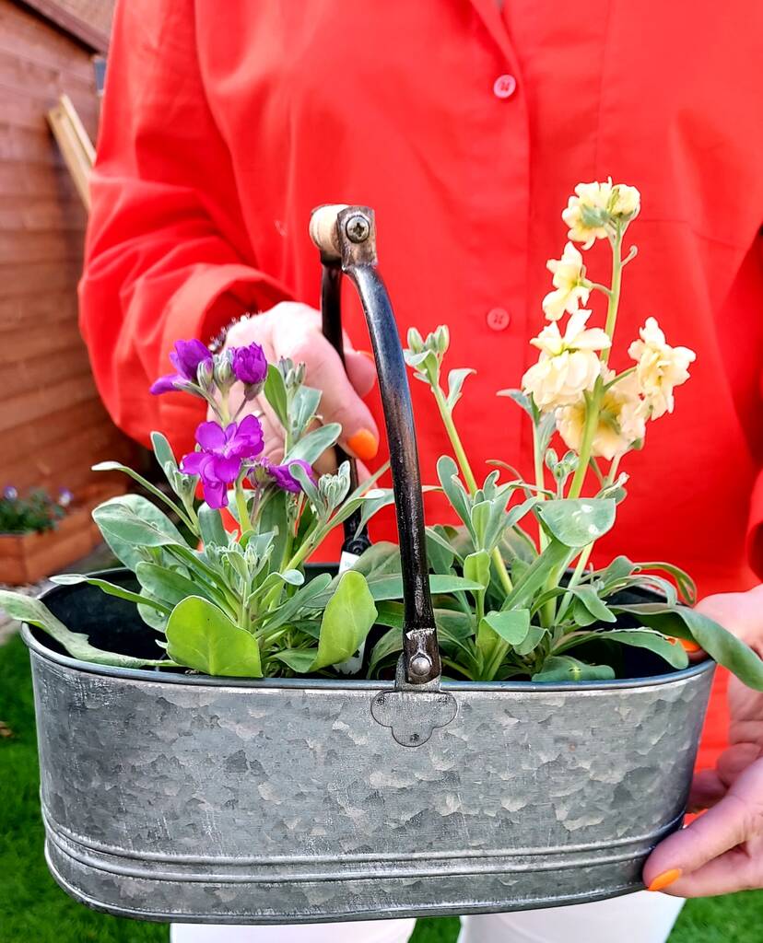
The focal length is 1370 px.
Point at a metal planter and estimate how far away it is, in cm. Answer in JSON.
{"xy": [353, 750], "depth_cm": 60.8}
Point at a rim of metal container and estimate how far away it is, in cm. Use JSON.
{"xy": [347, 684], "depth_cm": 59.4}
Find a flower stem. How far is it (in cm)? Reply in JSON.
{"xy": [600, 384], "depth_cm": 67.1}
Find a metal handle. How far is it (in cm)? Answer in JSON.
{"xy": [393, 387], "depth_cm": 57.7}
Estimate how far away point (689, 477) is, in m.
0.891
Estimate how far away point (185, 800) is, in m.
0.609
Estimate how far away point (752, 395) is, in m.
0.901
